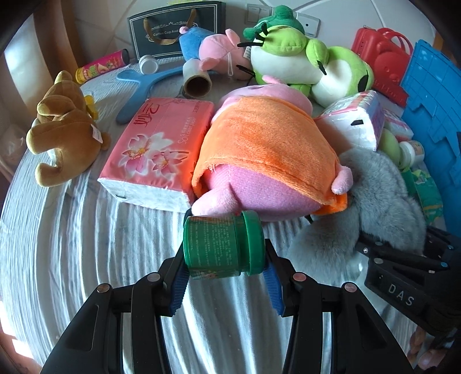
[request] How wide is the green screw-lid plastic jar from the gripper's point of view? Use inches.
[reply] 1.7in
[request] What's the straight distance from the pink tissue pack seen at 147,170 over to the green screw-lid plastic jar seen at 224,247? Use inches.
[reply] 3.4in
